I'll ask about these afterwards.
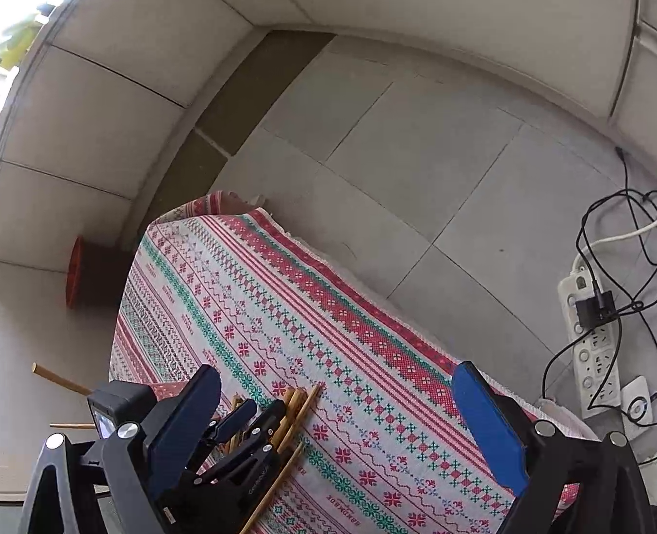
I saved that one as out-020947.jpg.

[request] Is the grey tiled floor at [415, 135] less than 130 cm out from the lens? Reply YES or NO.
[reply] YES.
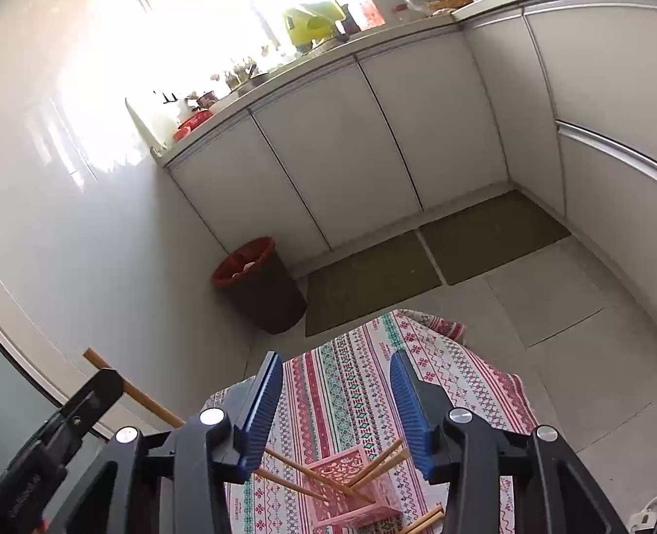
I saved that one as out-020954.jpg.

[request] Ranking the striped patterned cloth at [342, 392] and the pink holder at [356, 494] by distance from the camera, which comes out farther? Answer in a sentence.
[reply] From the camera's viewpoint, the farther of the striped patterned cloth at [342, 392] and the pink holder at [356, 494] is the striped patterned cloth.
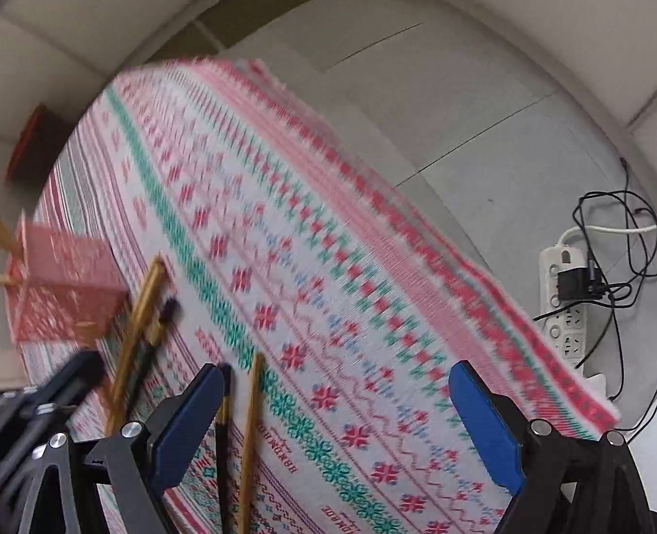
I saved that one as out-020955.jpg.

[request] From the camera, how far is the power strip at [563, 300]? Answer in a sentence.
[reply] Along the camera's viewing axis, the power strip at [563, 300] is 29.0 cm out.
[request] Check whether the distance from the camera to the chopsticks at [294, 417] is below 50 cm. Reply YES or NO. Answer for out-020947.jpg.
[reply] YES.
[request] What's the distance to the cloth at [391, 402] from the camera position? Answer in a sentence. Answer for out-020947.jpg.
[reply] In camera coordinates, the cloth at [391, 402] has a depth of 20.0 cm.
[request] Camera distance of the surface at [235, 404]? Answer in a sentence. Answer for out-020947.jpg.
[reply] The distance from the camera to the surface at [235, 404] is 27.3 cm.
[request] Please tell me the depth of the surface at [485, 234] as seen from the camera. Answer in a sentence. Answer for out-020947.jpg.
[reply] The z-distance from the camera to the surface at [485, 234] is 42.2 cm.
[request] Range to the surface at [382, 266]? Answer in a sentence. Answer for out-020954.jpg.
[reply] The camera sees the surface at [382, 266] at a depth of 111.6 cm.
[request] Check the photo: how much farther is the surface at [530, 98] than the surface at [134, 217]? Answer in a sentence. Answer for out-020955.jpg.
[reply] Subtracting the depth of the surface at [134, 217] from that of the surface at [530, 98] gives 15.5 cm.
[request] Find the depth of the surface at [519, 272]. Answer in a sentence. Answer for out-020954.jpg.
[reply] The surface at [519, 272] appears at a camera distance of 76.8 cm.
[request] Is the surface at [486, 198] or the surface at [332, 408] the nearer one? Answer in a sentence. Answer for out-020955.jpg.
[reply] Of the two, the surface at [486, 198] and the surface at [332, 408], the one nearest the camera is the surface at [332, 408].
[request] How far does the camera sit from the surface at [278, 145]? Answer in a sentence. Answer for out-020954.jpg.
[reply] The picture puts the surface at [278, 145] at a depth of 97.5 cm.
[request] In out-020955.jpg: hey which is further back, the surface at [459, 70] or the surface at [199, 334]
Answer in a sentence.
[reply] Out of the surface at [459, 70] and the surface at [199, 334], the one further from the camera is the surface at [459, 70].
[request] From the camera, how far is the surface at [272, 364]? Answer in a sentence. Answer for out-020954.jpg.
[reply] The camera sees the surface at [272, 364] at a depth of 10.9 cm.
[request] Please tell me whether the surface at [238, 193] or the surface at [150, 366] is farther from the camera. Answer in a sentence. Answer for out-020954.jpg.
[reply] Seen from the camera, of the surface at [238, 193] and the surface at [150, 366] the further one is the surface at [238, 193].
